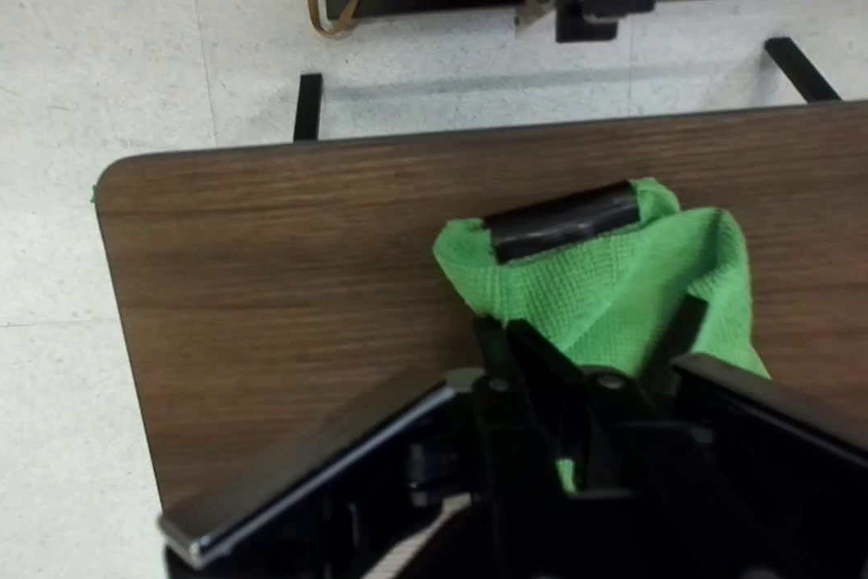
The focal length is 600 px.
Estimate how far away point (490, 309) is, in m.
0.195
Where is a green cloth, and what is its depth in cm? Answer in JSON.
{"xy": [597, 291], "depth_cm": 19.5}
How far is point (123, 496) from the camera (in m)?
1.070
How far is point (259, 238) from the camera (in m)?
0.217
